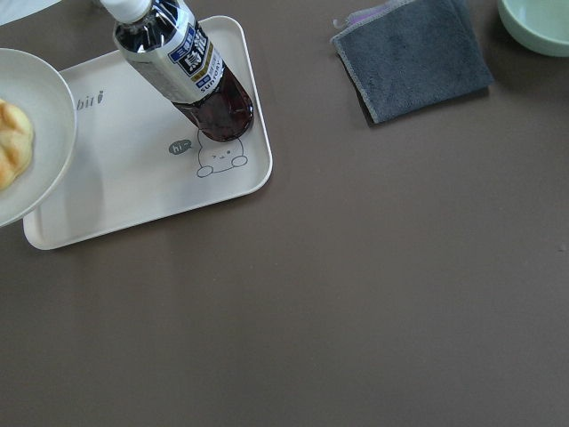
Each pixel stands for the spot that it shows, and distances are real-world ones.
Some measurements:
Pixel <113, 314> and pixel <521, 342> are 40.8 centimeters apart.
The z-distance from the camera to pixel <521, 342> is 36.6 centimeters.
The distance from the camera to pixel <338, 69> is 45.1 centimeters.
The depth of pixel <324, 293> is 40.9 centimeters.
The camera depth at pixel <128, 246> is 46.2 centimeters.
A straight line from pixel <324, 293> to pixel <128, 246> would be 22.6 centimeters long.
